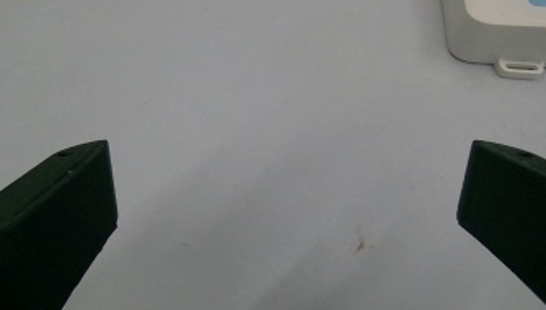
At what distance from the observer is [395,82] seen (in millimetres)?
206

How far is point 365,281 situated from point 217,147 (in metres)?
0.097

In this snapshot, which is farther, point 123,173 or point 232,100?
point 232,100

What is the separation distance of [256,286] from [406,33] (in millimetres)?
180

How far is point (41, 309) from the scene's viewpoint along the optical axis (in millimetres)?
62

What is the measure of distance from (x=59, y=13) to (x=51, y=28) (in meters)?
0.017

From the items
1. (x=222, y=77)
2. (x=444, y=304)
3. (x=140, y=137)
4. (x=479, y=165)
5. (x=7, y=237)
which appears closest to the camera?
(x=7, y=237)

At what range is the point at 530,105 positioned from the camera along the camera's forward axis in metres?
0.192

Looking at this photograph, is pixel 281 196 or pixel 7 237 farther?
pixel 281 196

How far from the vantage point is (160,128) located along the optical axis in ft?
0.644

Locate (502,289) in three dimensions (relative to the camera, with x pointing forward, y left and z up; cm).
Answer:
(14.8, -9.4, -5.5)

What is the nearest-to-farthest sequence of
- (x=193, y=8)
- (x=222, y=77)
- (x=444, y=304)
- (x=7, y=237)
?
(x=7, y=237) → (x=444, y=304) → (x=222, y=77) → (x=193, y=8)

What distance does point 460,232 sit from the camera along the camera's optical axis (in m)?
0.160

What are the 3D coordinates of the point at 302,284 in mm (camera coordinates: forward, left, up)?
(151, -12, -55)

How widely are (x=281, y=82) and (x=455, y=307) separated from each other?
0.141 metres

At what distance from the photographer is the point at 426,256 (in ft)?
0.509

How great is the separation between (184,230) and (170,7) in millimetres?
172

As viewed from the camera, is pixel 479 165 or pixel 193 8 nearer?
pixel 479 165

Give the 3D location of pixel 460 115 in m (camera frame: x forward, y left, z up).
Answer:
(0.192, -0.100, 0.022)

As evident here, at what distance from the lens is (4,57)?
23.3cm

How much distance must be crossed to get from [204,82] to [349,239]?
12.3cm

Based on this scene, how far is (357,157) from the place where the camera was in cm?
18.2

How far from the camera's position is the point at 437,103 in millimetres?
197
